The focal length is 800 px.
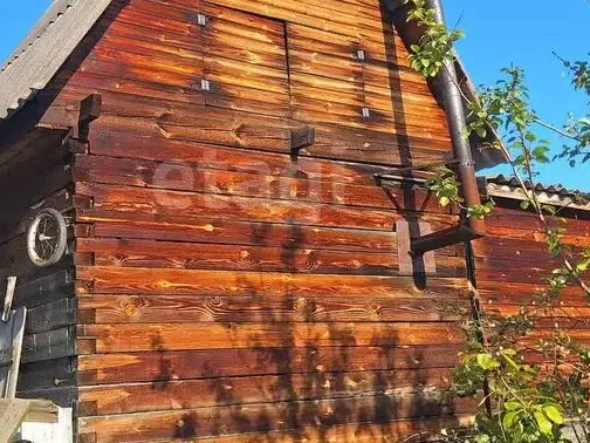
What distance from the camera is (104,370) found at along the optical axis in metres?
6.62

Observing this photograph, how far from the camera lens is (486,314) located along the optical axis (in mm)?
5468

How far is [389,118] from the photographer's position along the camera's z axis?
9382 millimetres

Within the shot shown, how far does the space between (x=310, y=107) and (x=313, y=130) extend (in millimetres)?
641

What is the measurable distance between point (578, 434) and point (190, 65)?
4.96 meters

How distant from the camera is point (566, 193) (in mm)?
11082

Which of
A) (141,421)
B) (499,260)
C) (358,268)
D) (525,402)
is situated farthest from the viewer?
(499,260)

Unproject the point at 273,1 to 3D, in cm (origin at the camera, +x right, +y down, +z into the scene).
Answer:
(-24, -242, 875)

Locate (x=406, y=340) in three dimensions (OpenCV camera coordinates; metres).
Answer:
(1.18, 1.26, 8.73)

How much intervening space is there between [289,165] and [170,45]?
173 centimetres

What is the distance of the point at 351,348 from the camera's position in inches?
325

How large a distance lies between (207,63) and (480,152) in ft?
12.0

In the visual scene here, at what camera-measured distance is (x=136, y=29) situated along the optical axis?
25.0ft

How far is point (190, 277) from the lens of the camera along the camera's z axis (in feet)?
24.0

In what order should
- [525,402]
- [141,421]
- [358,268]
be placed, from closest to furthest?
1. [525,402]
2. [141,421]
3. [358,268]

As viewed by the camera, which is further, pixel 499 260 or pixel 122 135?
pixel 499 260

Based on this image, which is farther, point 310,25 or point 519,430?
point 310,25

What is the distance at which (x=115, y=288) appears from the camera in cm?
685

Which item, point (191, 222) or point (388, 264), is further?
point (388, 264)

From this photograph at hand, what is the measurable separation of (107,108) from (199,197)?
3.92 ft

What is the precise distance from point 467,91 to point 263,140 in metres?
3.16

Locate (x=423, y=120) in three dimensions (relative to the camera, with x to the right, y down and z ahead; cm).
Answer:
(153, -122, 970)

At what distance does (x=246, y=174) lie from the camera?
26.2 feet
